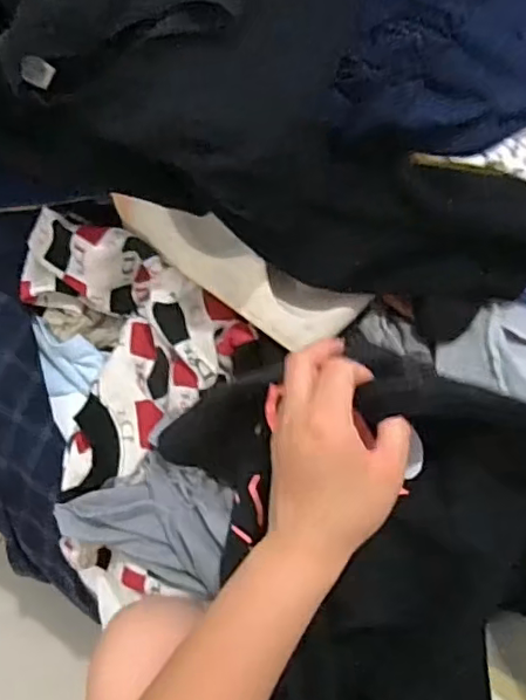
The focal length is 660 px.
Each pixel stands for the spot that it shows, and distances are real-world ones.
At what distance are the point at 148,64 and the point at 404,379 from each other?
0.288 meters

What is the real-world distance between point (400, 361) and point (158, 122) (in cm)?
24.9

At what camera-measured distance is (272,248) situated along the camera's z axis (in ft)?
1.917

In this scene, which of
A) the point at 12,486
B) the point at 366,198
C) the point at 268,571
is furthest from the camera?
the point at 12,486

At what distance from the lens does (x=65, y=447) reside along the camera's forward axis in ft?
2.046

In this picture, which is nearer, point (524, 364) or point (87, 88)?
point (87, 88)

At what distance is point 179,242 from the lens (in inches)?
23.13

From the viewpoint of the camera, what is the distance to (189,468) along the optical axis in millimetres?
564

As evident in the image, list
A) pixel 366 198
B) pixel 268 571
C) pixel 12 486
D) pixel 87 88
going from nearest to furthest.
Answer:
pixel 268 571
pixel 87 88
pixel 366 198
pixel 12 486

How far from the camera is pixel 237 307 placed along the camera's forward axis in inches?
23.02

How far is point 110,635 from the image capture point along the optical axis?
18.72 inches

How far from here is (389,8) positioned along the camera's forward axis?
1.686ft

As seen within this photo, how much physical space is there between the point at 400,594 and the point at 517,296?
28.8 cm

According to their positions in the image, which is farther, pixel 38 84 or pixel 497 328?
pixel 497 328

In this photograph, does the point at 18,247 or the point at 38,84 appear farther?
the point at 18,247

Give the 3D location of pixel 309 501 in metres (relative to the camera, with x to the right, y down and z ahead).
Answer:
(0.026, 0.088, 0.383)

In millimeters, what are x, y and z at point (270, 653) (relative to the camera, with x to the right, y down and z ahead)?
(3, 170, 363)

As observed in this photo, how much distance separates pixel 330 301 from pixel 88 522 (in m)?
0.304

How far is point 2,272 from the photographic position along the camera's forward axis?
0.640 metres

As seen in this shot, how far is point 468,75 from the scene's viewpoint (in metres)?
0.552

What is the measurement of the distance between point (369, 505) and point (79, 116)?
34.6 centimetres

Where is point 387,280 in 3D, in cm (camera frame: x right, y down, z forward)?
(11.0, -6.3, 62.0)

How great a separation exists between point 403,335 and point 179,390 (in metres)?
0.215
